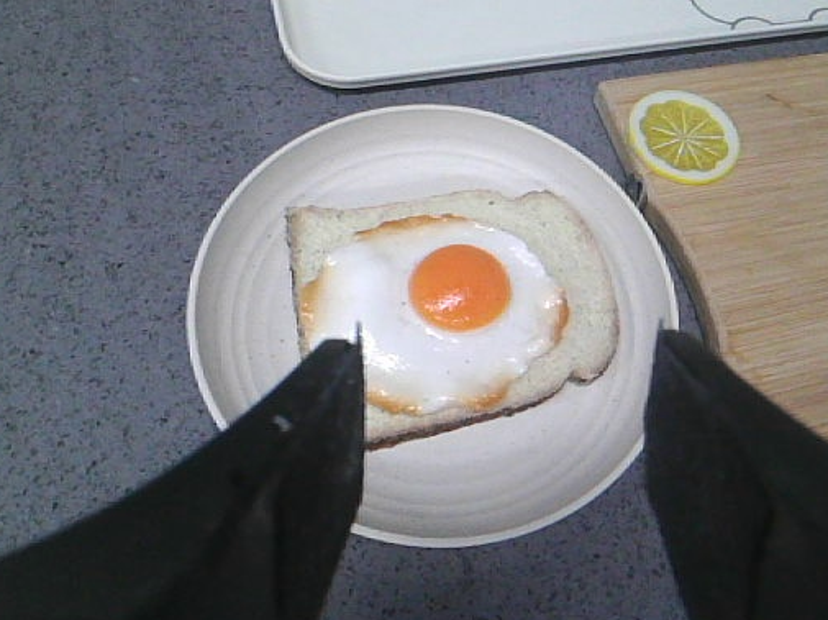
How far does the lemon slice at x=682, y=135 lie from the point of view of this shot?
around 41.0 centimetres

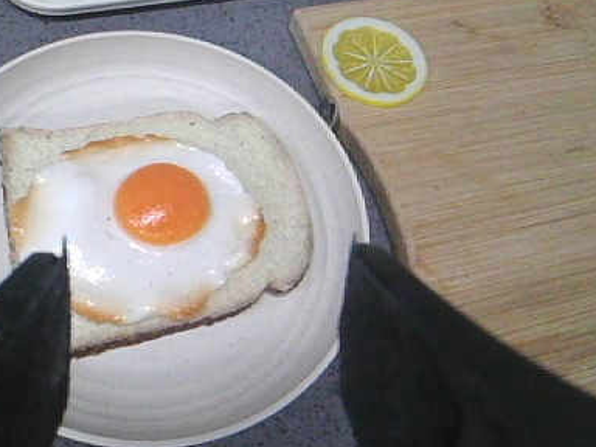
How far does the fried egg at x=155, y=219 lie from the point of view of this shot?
around 32.6 centimetres

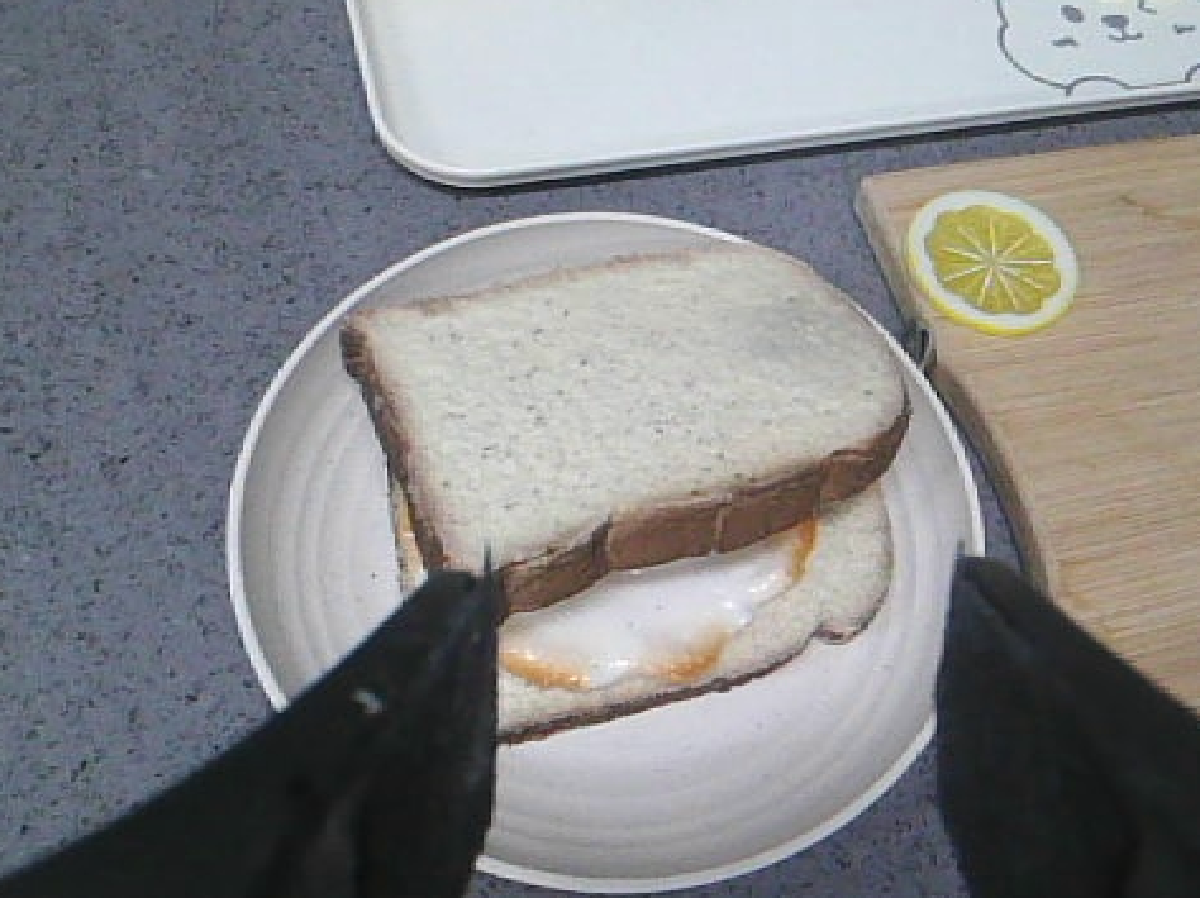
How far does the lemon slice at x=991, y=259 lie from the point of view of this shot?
around 41.0 centimetres

